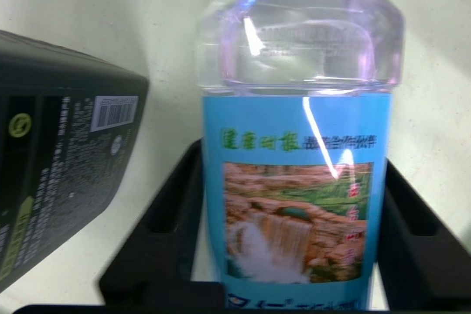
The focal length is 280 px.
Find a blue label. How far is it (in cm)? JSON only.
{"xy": [296, 147], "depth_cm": 7.2}
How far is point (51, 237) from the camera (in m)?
0.09
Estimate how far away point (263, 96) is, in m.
0.07
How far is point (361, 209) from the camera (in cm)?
7.8
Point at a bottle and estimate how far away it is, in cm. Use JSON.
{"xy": [321, 103], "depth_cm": 7.0}
